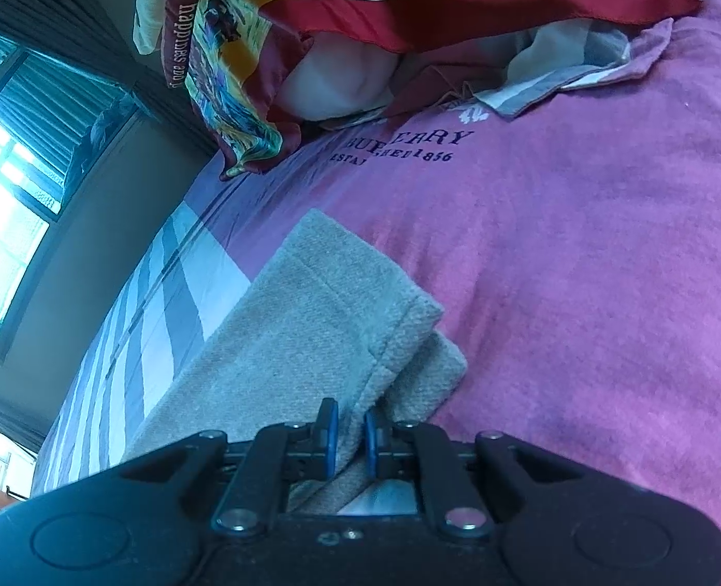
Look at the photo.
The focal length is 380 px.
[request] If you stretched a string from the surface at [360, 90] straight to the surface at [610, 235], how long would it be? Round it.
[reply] They're about 27 cm apart.
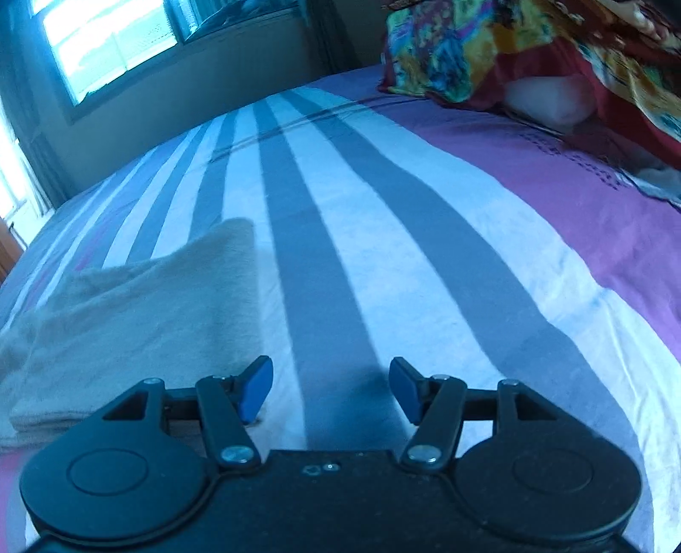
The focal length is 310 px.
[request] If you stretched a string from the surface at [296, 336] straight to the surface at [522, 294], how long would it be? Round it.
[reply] They're about 15 cm apart.
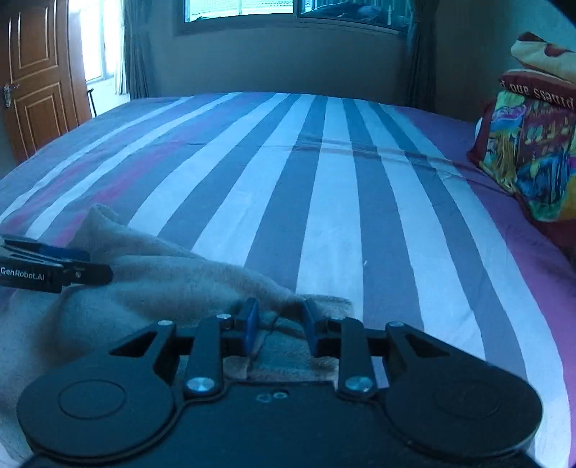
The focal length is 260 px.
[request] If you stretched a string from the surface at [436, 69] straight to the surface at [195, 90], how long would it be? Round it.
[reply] They're about 161 cm apart.
